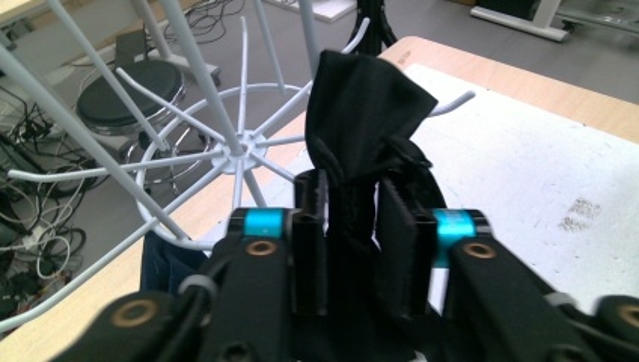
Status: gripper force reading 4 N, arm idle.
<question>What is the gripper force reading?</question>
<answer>The gripper force reading is 4 N.</answer>
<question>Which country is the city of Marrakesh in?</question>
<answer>Marrakesh is in Morocco.</answer>
<question>How far does the camera sit from the spot at (609, 24)? Report lengths in cm.</question>
<answer>152 centimeters</answer>
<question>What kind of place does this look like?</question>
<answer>An indoor workspace or lab</answer>
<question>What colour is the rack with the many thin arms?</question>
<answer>The rack is a pale grey or white.</answer>
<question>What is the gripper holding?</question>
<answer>The gripper is holding a piece of black fabric.</answer>
<question>what depth is the cloth near (363, 113) at
Report lengths in cm.</question>
<answer>9 centimeters</answer>
<question>Would you say the spot at (171, 172) sits under 300 centimeters away from the camera?</question>
<answer>Yes</answer>
